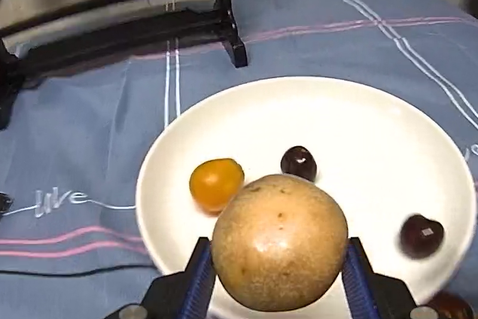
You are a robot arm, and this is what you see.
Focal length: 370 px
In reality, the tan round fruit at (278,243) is 39 mm wide.
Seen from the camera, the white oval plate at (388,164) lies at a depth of 306 mm.
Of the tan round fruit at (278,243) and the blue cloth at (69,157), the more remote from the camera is the blue cloth.
